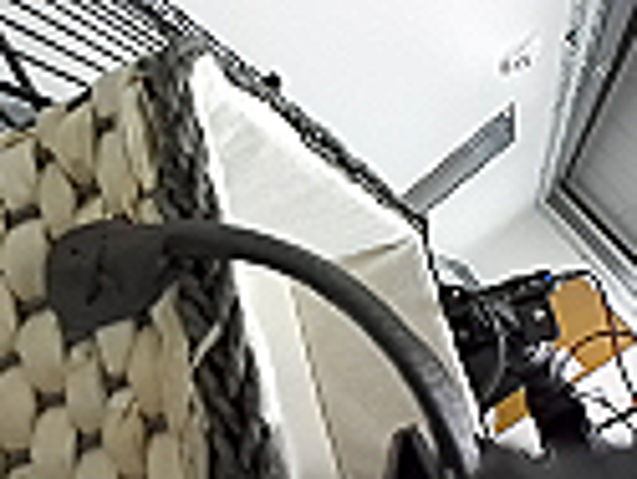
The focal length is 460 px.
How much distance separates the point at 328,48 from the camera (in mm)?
931

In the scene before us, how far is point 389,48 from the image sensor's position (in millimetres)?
1027

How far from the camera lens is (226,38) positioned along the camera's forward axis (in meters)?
0.793

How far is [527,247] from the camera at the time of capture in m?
3.972

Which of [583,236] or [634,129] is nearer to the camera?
[634,129]

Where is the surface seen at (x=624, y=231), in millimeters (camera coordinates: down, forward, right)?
(-64, 3639, 2540)

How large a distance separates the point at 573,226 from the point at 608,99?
166.2 centimetres

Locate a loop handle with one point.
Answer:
(114, 267)

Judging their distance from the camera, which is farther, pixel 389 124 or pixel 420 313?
pixel 389 124

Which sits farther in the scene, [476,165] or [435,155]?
[476,165]

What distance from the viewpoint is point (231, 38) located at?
2.616ft

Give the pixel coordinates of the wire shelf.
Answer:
(63, 38)

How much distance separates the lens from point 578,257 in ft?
12.622

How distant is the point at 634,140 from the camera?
100.25 inches

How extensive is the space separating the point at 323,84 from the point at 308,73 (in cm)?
6.0

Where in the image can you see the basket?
[28, 257]

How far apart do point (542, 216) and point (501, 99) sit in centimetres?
277.9

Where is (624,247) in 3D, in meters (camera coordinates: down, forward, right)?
(0.065, 3.717, 2.597)

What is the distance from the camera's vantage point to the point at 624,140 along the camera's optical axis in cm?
264.0

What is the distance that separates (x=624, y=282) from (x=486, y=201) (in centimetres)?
185.2
